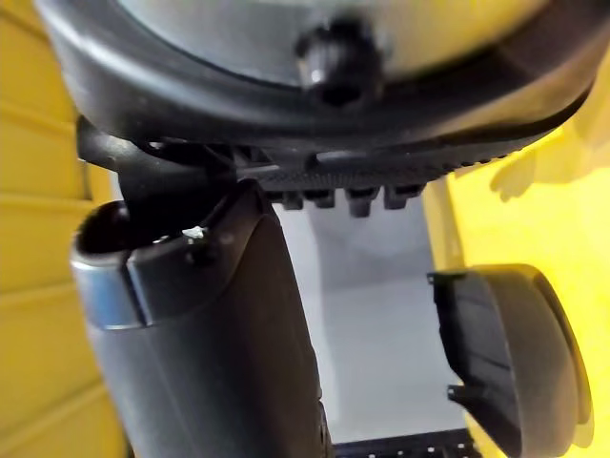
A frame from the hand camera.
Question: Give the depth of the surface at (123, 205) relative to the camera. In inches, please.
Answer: It's roughly 2.8 in from the lens.

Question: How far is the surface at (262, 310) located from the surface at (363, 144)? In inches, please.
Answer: approx 1.7 in

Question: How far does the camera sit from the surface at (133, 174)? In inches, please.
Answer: The camera is 2.6 in from the surface at (133, 174).

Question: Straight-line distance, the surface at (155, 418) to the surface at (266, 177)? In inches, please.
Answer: My estimate is 2.5 in.

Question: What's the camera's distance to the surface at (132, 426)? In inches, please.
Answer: The camera is 2.6 in from the surface at (132, 426).

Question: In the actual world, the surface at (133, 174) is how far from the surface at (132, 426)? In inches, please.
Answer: Best guess: 2.3 in.

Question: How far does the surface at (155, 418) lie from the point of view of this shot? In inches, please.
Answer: 2.6 in, roughly.

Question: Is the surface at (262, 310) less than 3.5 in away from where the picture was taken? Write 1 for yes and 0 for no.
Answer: 1

